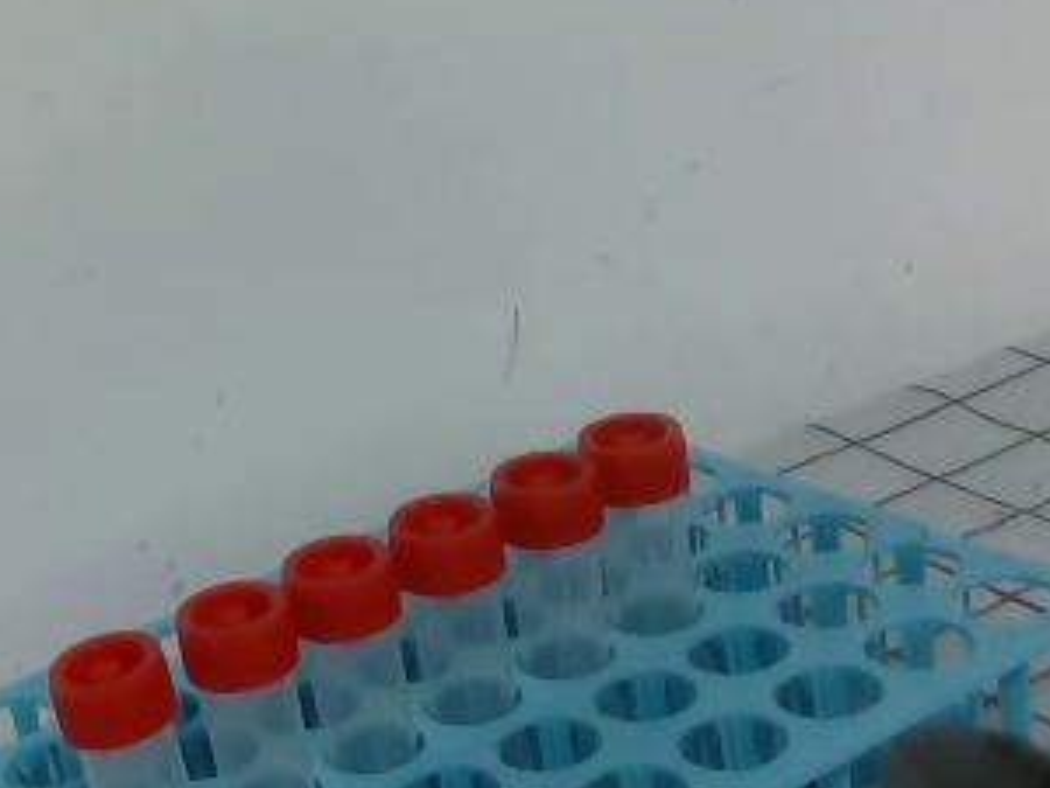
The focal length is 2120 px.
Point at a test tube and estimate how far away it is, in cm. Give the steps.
Location: (113, 684)
Edges: (84, 772), (178, 744)
Apparent span = sqrt((178 - 84)^2 + (772 - 744)^2) = 98 px
Actual span: about 2.4 cm
Distance from the camera = focal length * actual span / apparent span = 2120 * 2.4 / 98 = 51.9 cm
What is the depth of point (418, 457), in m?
0.753
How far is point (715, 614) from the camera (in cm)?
59.5
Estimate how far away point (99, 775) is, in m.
0.524
